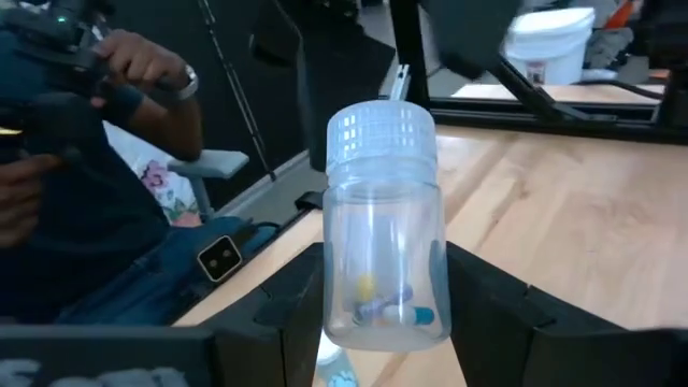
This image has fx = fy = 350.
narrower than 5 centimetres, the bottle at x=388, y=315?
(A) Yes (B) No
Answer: (A) Yes
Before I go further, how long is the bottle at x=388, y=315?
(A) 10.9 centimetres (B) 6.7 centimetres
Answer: (B) 6.7 centimetres
